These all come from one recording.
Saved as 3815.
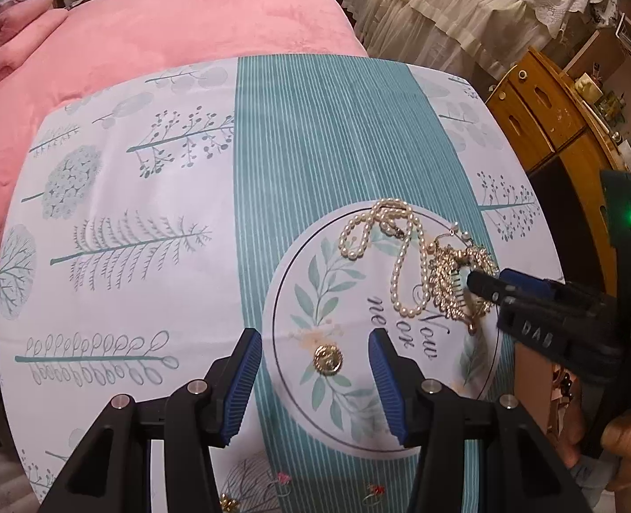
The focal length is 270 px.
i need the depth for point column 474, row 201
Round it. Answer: 0.24 m
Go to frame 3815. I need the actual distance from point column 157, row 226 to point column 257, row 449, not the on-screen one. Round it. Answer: 0.18 m
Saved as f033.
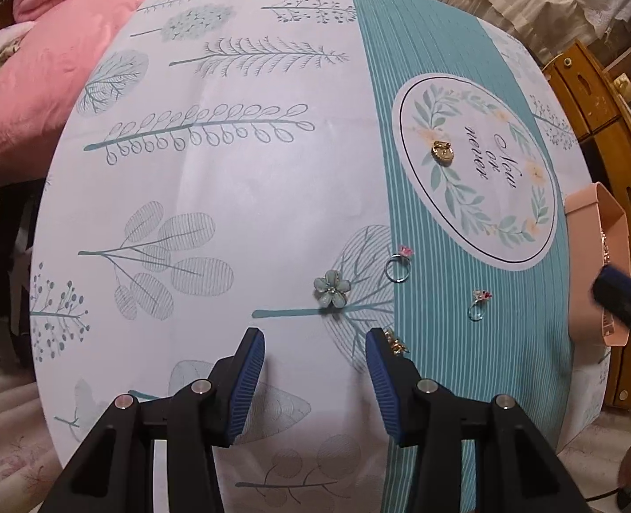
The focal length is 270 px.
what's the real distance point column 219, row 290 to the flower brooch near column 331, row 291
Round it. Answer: 0.07 m
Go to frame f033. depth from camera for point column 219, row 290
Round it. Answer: 0.15 m
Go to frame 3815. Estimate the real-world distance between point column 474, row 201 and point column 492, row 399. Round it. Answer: 0.19 m
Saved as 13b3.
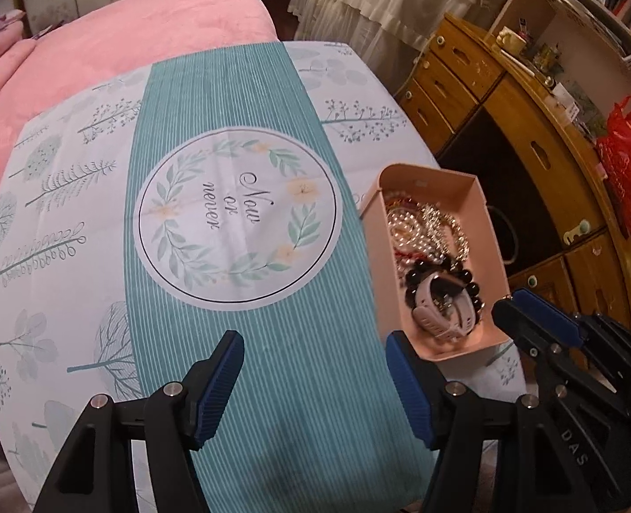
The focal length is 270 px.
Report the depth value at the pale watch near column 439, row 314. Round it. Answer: 0.20 m
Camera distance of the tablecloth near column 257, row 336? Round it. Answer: 0.21 m
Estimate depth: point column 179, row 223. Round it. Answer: 0.23 m
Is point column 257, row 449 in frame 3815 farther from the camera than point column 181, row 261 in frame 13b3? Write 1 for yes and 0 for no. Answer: 0
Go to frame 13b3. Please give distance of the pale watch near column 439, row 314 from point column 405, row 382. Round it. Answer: 0.12 m
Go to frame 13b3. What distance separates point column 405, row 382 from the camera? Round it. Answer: 0.09 m
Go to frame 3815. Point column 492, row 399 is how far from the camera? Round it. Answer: 0.18 m
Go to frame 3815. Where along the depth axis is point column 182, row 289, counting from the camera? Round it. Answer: 0.17 m
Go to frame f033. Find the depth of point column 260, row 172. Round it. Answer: 0.17 m
